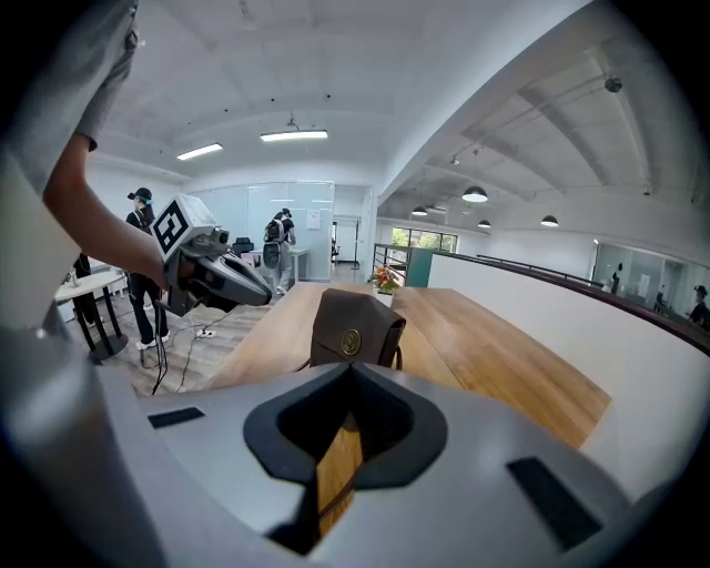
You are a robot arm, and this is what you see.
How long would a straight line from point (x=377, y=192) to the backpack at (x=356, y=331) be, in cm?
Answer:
Roughly 406.1 cm in a straight line.
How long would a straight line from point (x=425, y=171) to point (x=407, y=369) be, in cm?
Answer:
Roughly 530.0 cm in a straight line.
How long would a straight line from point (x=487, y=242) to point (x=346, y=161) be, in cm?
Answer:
Roughly 607.2 cm in a straight line.
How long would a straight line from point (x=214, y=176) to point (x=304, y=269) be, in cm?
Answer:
Roughly 349.1 cm in a straight line.
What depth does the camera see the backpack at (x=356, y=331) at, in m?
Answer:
The depth is 0.192 m.
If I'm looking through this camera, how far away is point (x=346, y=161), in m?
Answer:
3.343 m from the camera.
